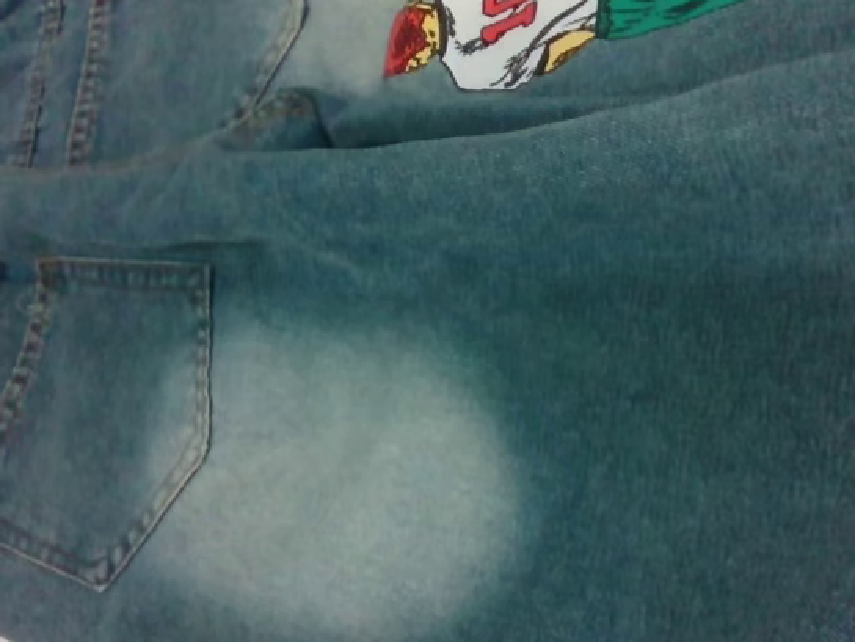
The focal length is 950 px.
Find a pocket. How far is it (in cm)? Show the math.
Position in the image: (105, 390)
Endpoints: (105, 261), (105, 589)
Size in pixels = 589 − 261 = 328 px
Real size ≈ 12.0 cm
Depth = focal length × real size / size in pixels = 950 × 12.0 / 328 = 34.8 cm
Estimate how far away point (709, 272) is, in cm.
22.0
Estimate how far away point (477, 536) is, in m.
0.247
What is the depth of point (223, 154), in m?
0.291
